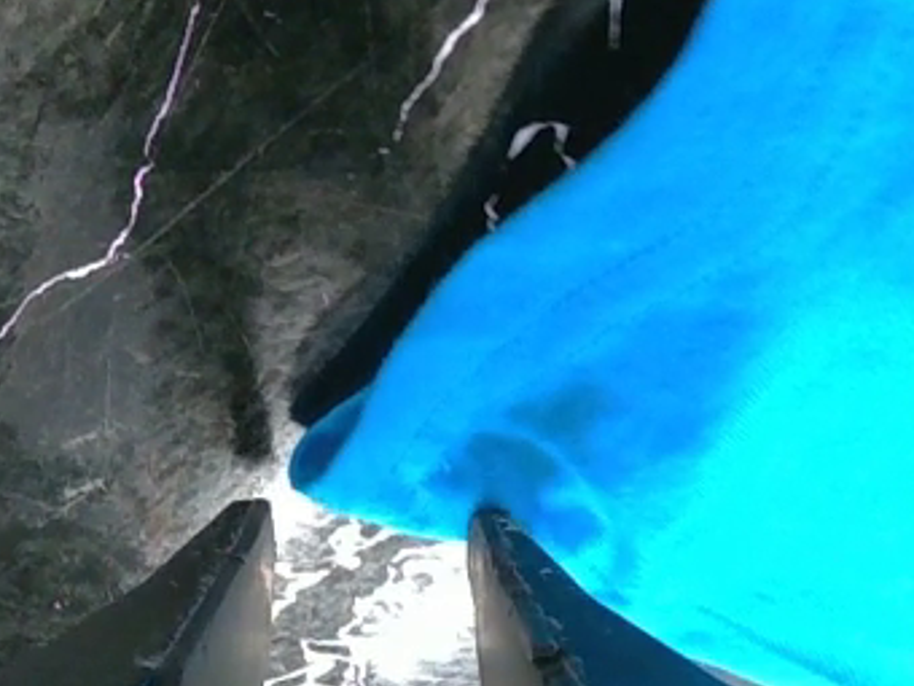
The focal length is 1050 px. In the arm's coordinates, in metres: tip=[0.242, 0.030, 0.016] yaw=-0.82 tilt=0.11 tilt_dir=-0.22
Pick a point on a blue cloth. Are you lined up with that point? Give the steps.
Blue cloth: pixel (850, 375)
Spot straight below the gripper: (371, 524)
Error right in the image ≈ 0.060 m
Error up in the image ≈ 0.030 m
Image right, in the arm's axes = (cos(yaw), sin(yaw)) = (cos(-0.82), sin(-0.82)) = (0.682, -0.731)
Image up, in the arm's axes = (-sin(yaw), cos(yaw)) = (0.731, 0.682)
Move = error right × image right + error up × image up = 0.060 × (0.682, -0.731) + 0.030 × (0.731, 0.682) = (0.063, -0.023) m
Goal = tip + move = (0.242, 0.030) + (0.063, -0.023) = (0.305, 0.007) m
Length of the move = √(0.063² + (-0.023)²) = 0.067 m
Lined up (within 0.02 m)? 0.067 ≥ 0.02, so no
